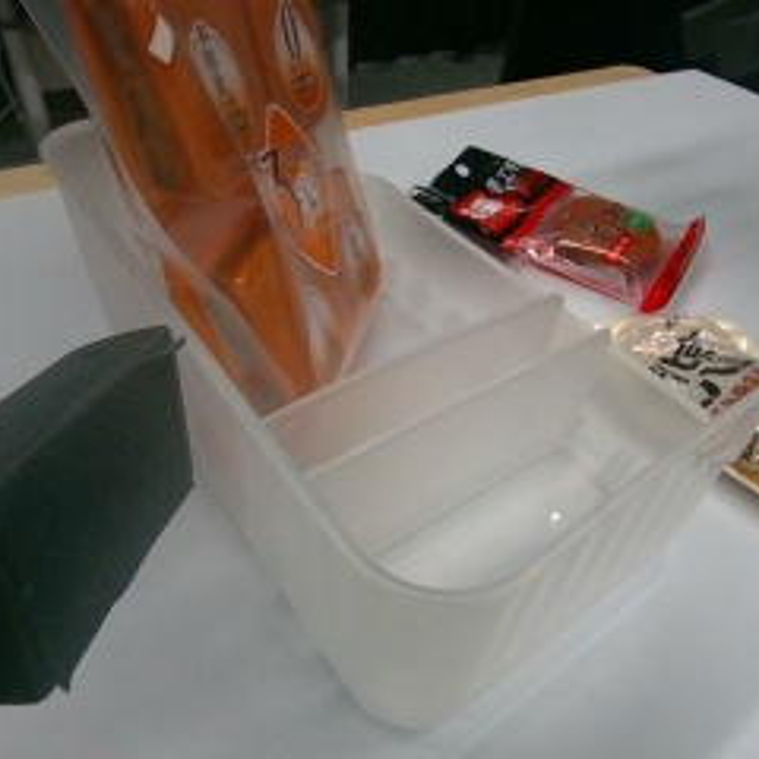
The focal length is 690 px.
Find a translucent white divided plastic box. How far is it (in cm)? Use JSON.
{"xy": [453, 498], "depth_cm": 24.5}
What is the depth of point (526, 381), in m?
0.224
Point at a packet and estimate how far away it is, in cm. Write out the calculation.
Position in the image: (586, 238)
Endpoints: (427, 187), (683, 269)
Apparent size = sqrt((683 - 427)**2 + (269 - 187)**2) = 269 px
Actual size ~ 15.1 cm
Distance from the camera = focal length * actual size / apparent size = 690 * 15.1 / 269 = 38.7 cm
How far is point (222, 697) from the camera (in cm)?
19.6
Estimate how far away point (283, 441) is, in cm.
19.9
